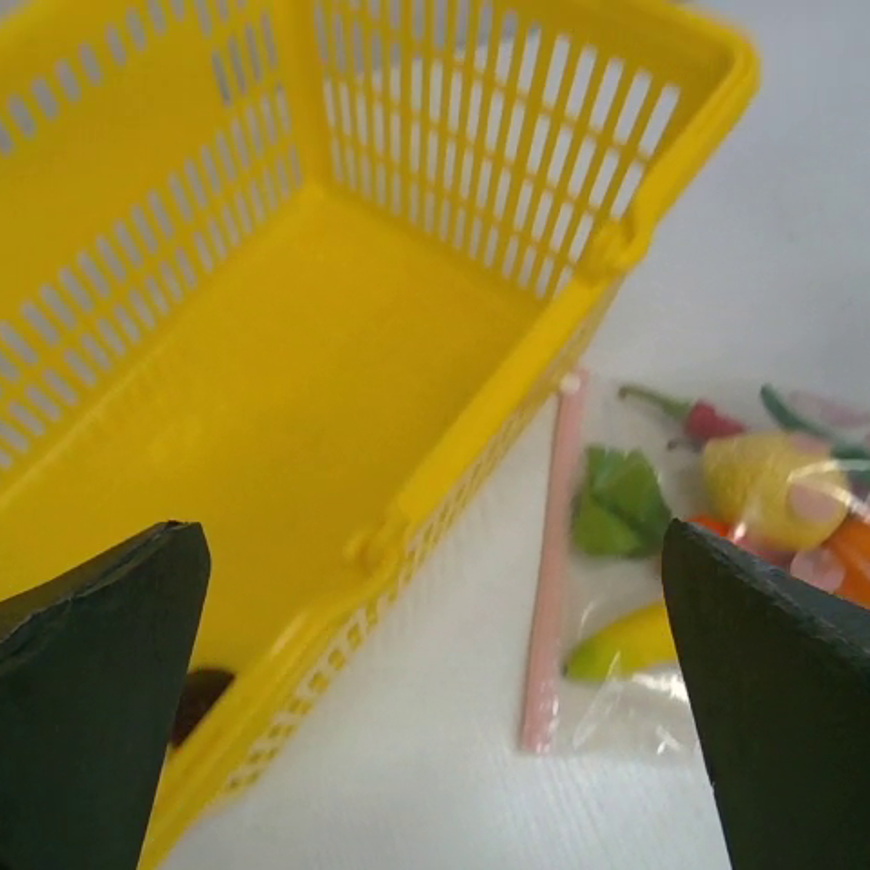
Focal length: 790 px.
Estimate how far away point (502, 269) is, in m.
0.567
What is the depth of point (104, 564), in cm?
11.7
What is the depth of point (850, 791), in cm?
8.0
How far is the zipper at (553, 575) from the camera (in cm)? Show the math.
True size ≈ 25.4 cm
Edges: (533, 750), (578, 369)
Size in the image = √((578 − 533)² + (750 − 369)²) = 384 px
Depth = focal length × true size ÷ size in the image = 790 × 25.4 ÷ 384 = 52.3 cm
